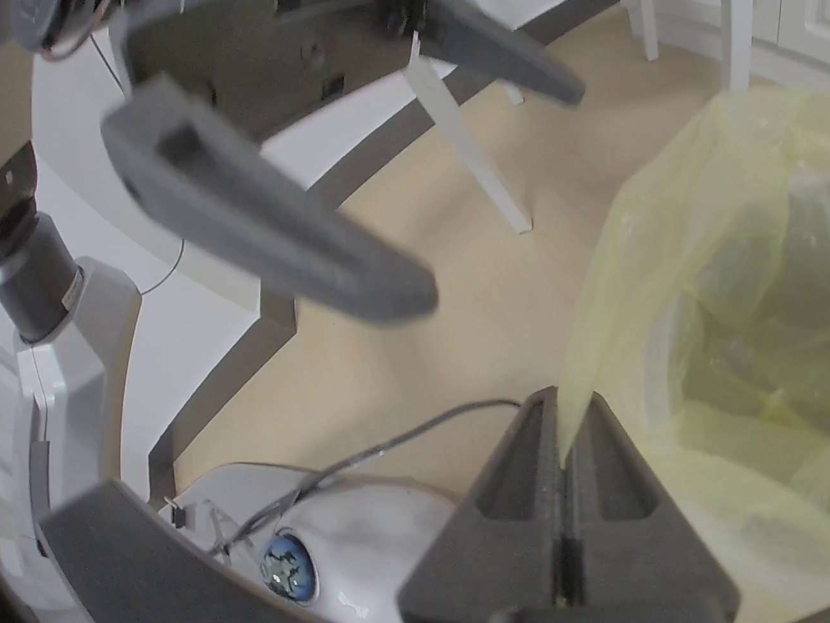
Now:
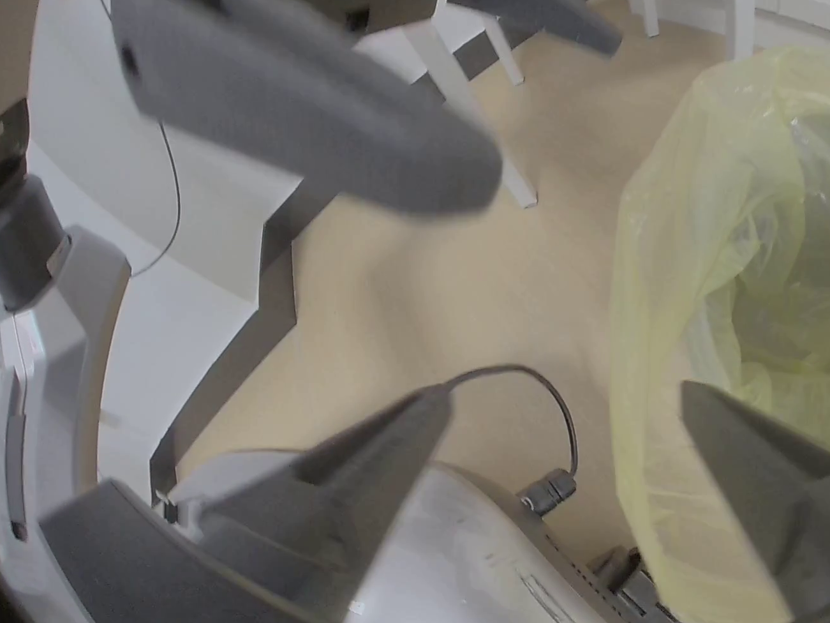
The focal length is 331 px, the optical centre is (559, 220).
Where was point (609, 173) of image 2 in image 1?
[603, 203]
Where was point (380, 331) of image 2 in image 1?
[378, 347]
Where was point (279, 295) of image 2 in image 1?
[280, 304]
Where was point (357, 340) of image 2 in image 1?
[356, 355]
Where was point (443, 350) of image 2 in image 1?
[438, 369]
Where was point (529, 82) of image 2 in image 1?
[527, 103]
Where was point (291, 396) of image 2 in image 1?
[291, 404]
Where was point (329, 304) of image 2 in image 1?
[329, 317]
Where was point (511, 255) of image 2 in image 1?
[505, 281]
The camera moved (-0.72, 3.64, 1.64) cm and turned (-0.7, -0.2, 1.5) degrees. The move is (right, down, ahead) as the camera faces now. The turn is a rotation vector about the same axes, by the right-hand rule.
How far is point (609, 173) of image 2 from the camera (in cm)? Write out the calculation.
Match in image 1: (603, 203)
Lens distortion: small
With the camera's turn undone = (603, 203) rotated by (0.7, 0.2, -1.5) degrees = (604, 198)
Disparity in y = 198 - 173 = 25 px
Pixels from centre = 198 - 220 = -22 px
Depth = (focal length * move down - pixels from centre * move ahead) / disparity = (331 * 3.64 - (-22) * 1.64) / 25 = (1204.84 - (-36.08)) / 25 = 1240.92 / 25 = 49.6 cm
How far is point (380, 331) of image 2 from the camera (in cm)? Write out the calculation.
Match in image 1: (378, 347)
Lens distortion: too large to triangulate
Depth ~ 48.1 cm
